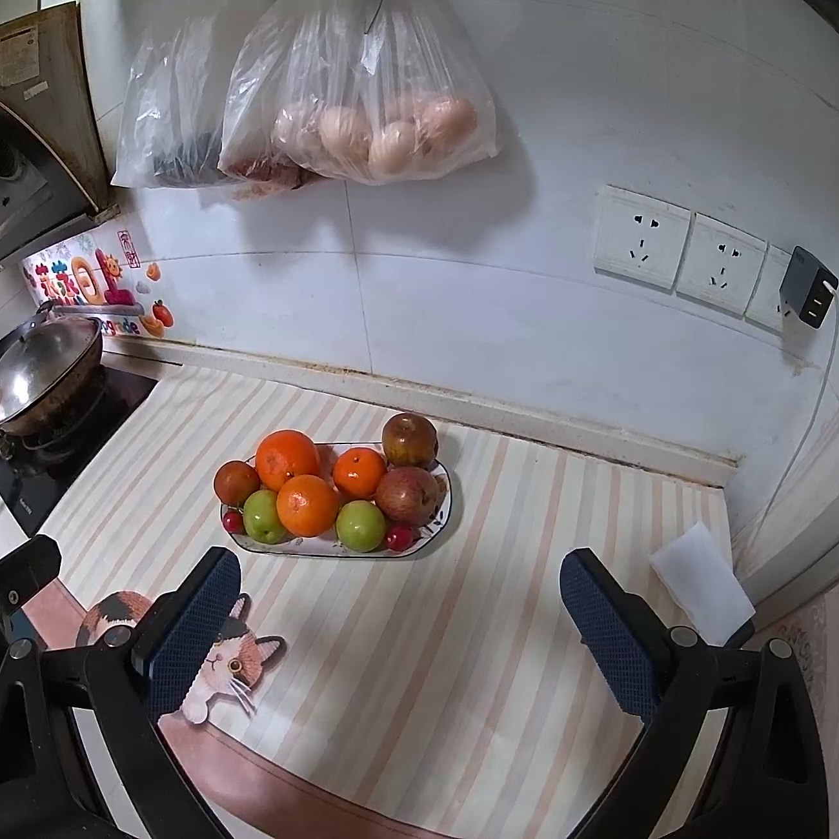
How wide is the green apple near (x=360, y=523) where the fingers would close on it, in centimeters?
5 centimetres
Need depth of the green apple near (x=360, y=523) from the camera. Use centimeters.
39 centimetres
